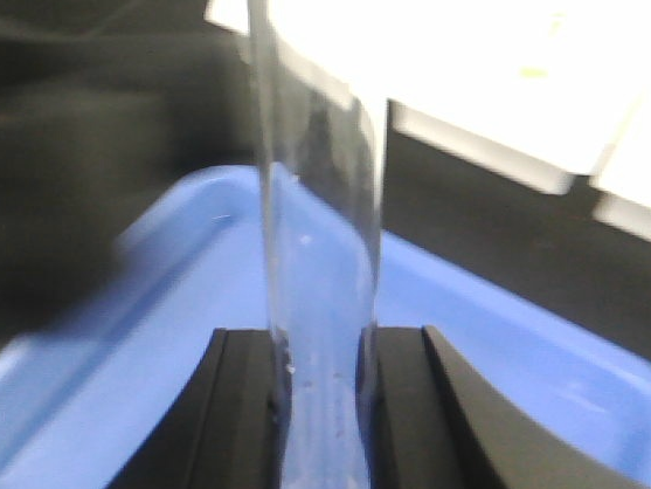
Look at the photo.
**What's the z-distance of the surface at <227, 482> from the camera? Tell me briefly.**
Close to 7.0 cm.

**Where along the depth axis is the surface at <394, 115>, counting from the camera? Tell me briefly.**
Estimated at 45.6 cm.

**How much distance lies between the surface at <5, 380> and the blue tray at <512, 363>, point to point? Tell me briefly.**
Straight line: 28.5 cm.

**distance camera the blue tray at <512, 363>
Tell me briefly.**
It's about 34.1 cm away.

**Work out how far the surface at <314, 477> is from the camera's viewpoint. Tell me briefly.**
Roughly 11.9 cm.

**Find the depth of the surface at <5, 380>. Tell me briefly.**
Close to 32.3 cm.

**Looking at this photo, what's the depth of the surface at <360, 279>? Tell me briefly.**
It's roughly 10.6 cm from the lens.

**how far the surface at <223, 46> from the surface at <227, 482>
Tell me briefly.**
It's about 11.5 cm.

